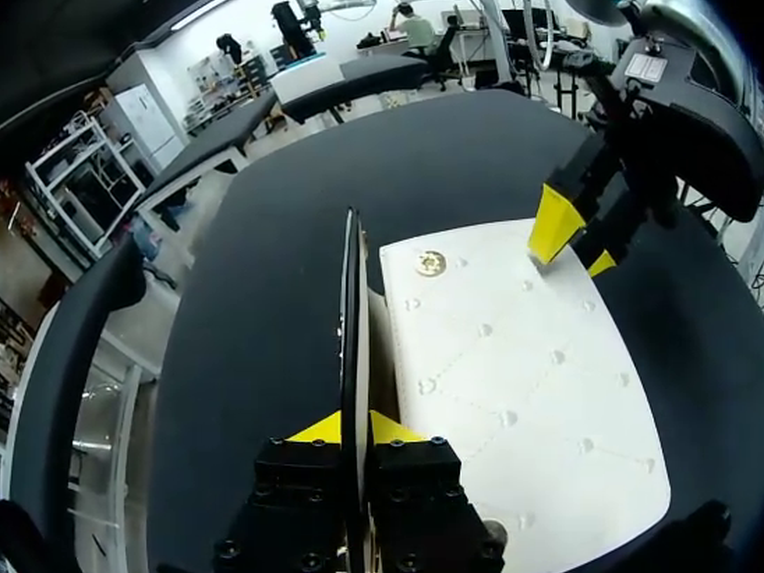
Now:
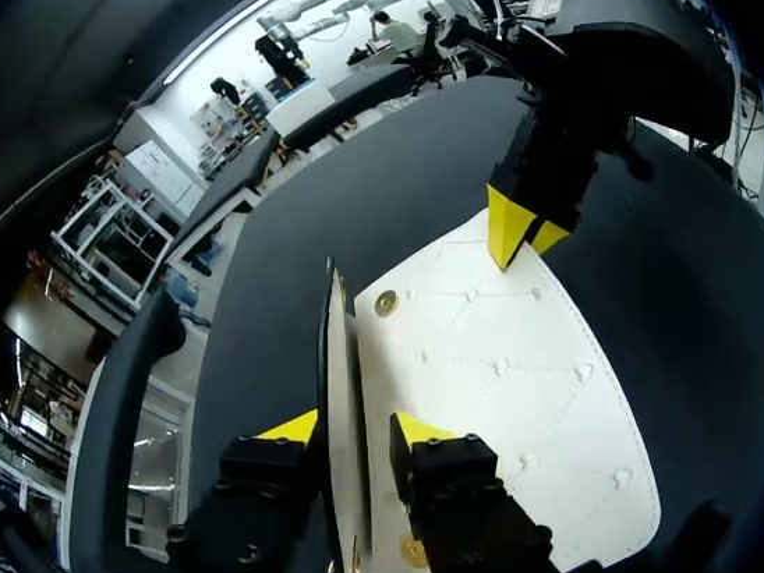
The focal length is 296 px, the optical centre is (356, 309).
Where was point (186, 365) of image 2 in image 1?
[134, 319]
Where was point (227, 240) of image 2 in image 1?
[199, 197]
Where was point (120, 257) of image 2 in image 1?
[89, 199]
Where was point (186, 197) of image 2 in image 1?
[165, 148]
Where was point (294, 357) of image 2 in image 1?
[287, 333]
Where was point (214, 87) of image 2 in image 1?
[219, 42]
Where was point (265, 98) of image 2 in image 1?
[267, 63]
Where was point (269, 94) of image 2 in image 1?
[272, 59]
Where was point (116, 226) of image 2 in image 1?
[90, 166]
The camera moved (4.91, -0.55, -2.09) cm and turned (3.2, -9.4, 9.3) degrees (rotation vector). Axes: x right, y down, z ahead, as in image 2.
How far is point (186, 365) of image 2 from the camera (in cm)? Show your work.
In image 1: (134, 319)
Lens distortion: too large to triangulate
Estimated depth ≈ 226.1 cm
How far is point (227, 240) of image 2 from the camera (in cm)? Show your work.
In image 1: (199, 197)
Lens distortion: too large to triangulate
Estimated depth ≈ 349.0 cm
